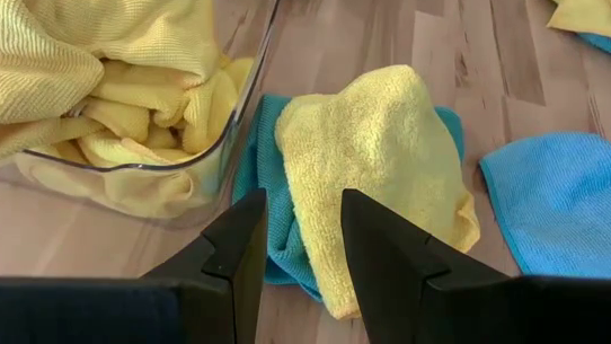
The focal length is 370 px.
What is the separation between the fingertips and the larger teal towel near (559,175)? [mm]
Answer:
268 millimetres
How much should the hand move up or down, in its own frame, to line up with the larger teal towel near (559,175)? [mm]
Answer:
61 millimetres down
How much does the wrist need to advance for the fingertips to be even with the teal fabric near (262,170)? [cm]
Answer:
13.1 centimetres
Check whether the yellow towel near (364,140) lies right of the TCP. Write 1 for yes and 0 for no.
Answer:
1
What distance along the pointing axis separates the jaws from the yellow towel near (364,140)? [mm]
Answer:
122 millimetres
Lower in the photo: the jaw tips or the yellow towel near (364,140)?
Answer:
the jaw tips
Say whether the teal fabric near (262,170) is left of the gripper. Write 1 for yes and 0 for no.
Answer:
1
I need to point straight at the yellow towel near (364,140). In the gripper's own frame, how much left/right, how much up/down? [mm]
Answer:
46 millimetres right / 21 millimetres down
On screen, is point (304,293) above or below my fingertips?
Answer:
below
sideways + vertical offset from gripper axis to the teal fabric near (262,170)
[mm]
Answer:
20 millimetres left / 46 millimetres down
